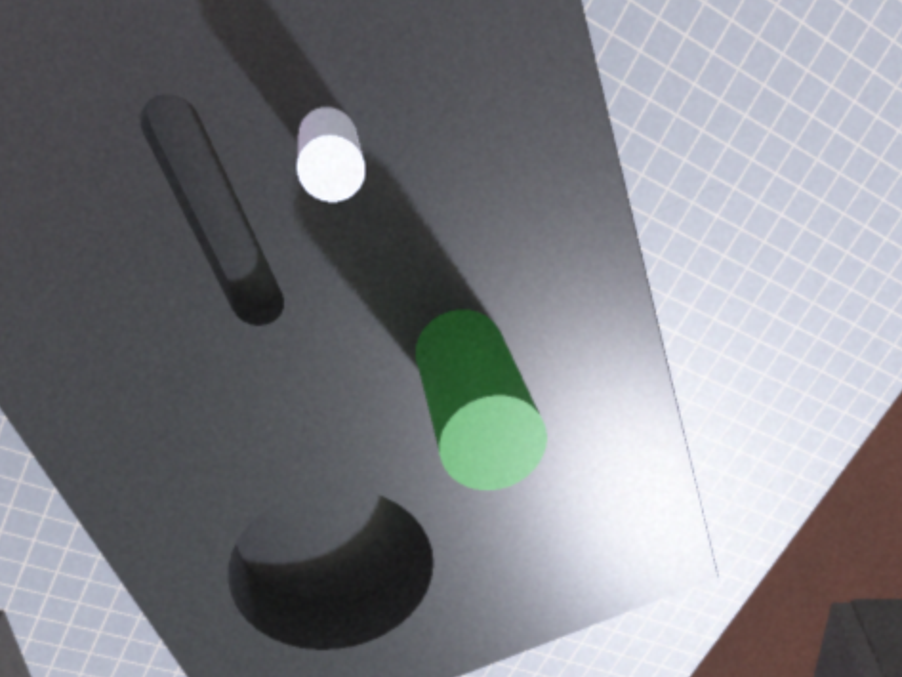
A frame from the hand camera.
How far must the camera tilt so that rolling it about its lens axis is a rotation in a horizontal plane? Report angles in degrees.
25°.
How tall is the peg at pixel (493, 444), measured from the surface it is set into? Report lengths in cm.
4 cm.
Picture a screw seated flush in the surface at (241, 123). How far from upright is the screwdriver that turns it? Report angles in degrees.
0°.
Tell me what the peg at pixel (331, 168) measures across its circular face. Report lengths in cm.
1 cm.
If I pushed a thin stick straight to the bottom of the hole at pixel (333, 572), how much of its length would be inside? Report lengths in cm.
2 cm.
